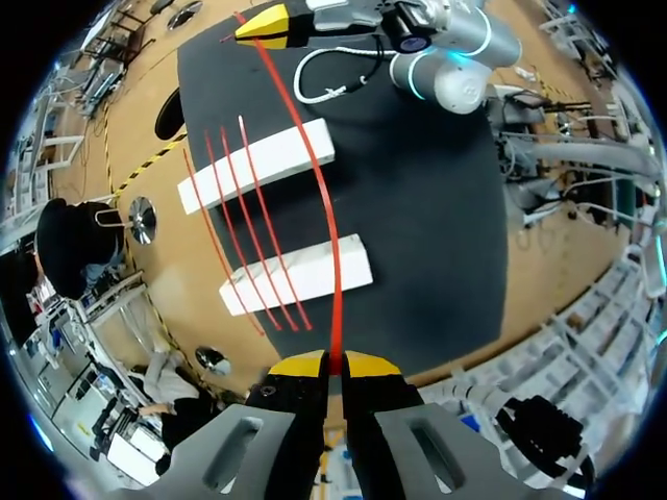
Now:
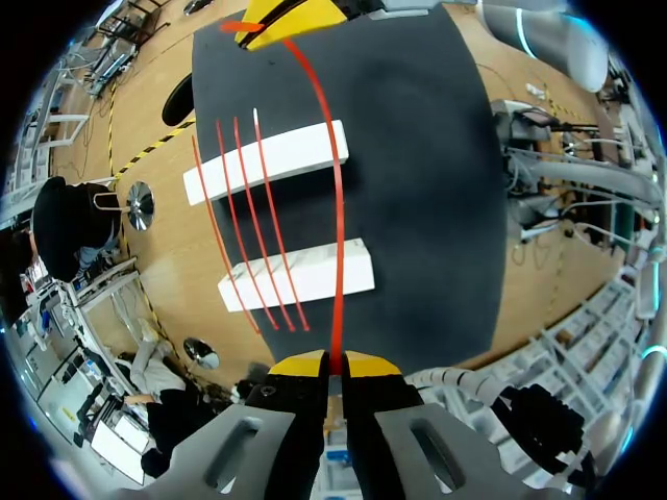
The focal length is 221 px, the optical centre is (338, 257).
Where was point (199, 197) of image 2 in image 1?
[194, 206]
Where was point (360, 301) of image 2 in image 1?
[361, 295]
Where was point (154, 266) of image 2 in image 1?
[160, 277]
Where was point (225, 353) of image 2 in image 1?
[236, 359]
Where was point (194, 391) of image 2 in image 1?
[207, 398]
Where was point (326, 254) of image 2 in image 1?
[323, 252]
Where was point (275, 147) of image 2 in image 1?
[262, 151]
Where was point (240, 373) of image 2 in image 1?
[252, 378]
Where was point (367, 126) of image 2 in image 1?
[353, 122]
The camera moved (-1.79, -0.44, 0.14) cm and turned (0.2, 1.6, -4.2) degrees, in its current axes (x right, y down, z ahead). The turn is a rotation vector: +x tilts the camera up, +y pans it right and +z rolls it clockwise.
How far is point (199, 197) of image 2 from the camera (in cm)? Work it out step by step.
In image 1: (194, 206)
Lens distortion: too large to triangulate
Depth ~ 31.0 cm
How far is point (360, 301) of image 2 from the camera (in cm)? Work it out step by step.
In image 1: (361, 295)
Lens distortion: small
Corrected for the turn = (361, 295) rotated by (-0.2, -1.6, 4.2) degrees = (352, 297)
Disparity in x = 352 - 360 = -8 px, too small to triangulate
Depth ~ 50.6 cm
